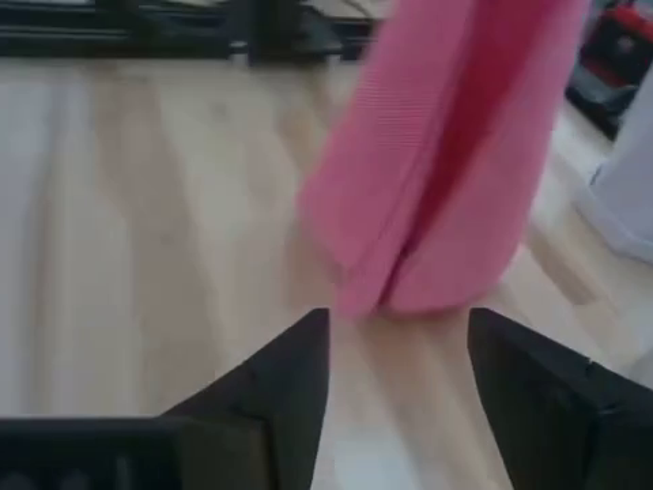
<question>In the actual world, the point at [168, 368] is how far from the point at [188, 215]? A rough figure will do. Tell me briefly.</question>
<answer>roughly 12 centimetres</answer>
<question>the depth at the point at [391, 27]? A rough figure will do. Tell me briefly.</question>
<answer>20 centimetres or so.</answer>
<question>Compared with the point at [188, 215], is the point at [87, 38] farther from the camera?</question>
<answer>Yes.</answer>
